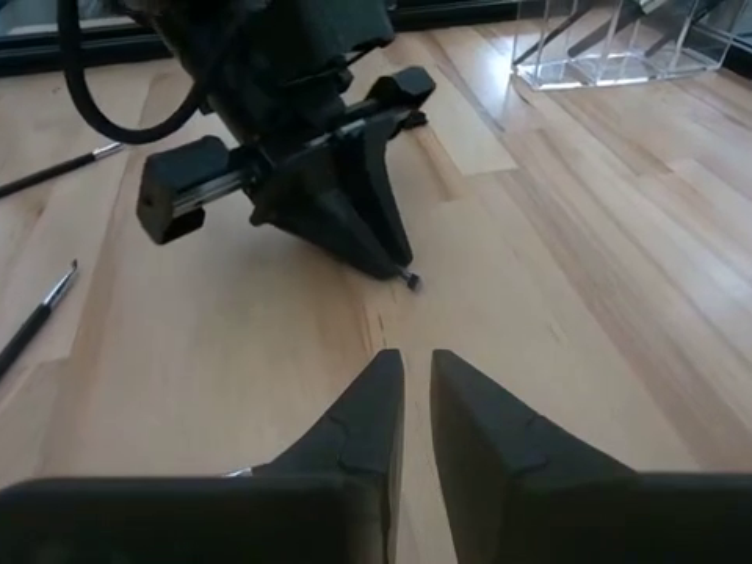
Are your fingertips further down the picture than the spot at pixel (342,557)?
no
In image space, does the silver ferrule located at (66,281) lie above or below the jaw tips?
above
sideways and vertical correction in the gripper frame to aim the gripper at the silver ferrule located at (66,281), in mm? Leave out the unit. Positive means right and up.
(-179, -41)
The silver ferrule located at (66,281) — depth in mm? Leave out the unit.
280
